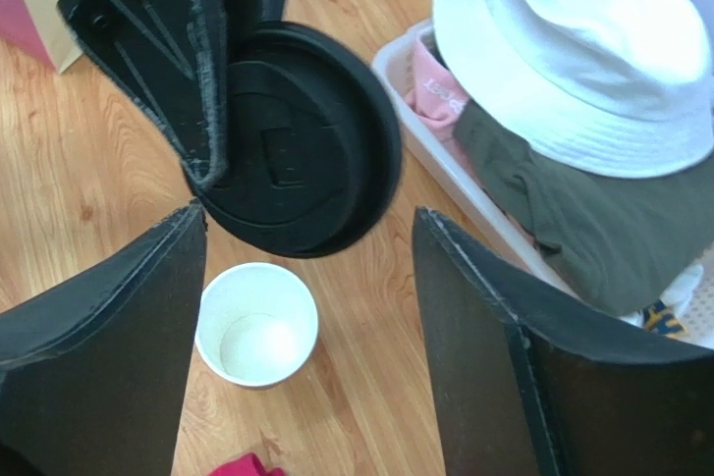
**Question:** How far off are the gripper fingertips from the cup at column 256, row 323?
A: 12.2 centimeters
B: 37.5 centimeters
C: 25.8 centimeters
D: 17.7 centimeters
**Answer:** B

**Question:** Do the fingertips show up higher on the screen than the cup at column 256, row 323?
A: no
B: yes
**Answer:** B

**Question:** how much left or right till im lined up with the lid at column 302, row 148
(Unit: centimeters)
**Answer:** left by 0.2 centimeters

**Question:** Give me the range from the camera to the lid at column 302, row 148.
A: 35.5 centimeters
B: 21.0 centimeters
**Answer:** B

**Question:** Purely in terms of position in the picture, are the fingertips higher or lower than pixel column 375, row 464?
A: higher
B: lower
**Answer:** A

